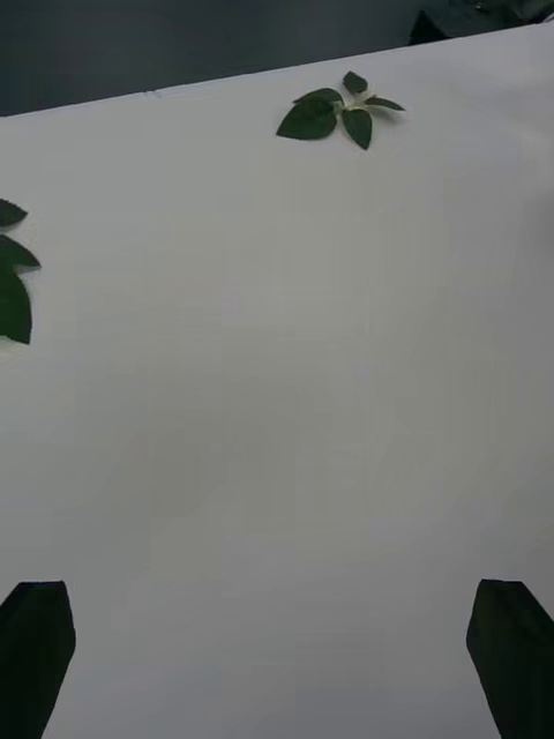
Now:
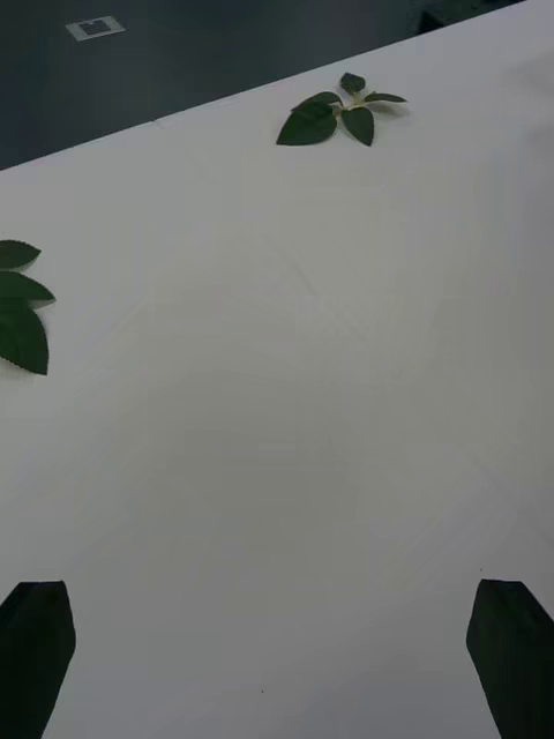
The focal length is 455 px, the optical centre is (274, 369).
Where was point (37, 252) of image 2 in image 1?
[24, 213]
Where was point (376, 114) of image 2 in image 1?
[375, 119]
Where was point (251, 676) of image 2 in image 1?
[220, 653]
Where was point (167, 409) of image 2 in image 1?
[153, 391]
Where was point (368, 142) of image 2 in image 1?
[365, 146]
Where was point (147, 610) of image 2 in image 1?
[122, 586]
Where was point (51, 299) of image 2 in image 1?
[36, 265]
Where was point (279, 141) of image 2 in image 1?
[279, 133]
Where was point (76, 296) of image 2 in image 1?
[64, 265]
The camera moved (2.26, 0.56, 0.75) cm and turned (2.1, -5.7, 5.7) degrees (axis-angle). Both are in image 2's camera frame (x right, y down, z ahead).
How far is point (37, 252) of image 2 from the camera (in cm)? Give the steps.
In image 1: (24, 213)
Lens distortion: small
Without the rotation = (24, 213) rotated by (-2.1, 5.7, -5.7) degrees = (70, 260)
Disparity in x = 70 − 37 = 33 px
Pixels from centre = 70 − 274 = -204 px
Depth = (focal length × move right − pixels from centre × move ahead) ÷ disparity = (455 × 2.26 − (-204) × 0.75) ÷ 33 = (1028.3 − (-153)) ÷ 33 = 1181.3 ÷ 33 = 35.8 cm
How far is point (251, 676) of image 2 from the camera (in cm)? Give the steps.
In image 1: (220, 653)
Lens distortion: small
Without the rotation = (220, 653) rotated by (-2.1, 5.7, -5.7) degrees = (295, 677)
Disparity in x = 295 − 251 = 44 px
Pixels from centre = 295 − 274 = 21 px
Depth = (focal length × move right − pixels from centre × move ahead) ÷ disparity = (455 × 2.26 − 21 × 0.75) ÷ 44 = (1028.3 − 15.75) ÷ 44 = 1012.55 ÷ 44 = 23.0 cm
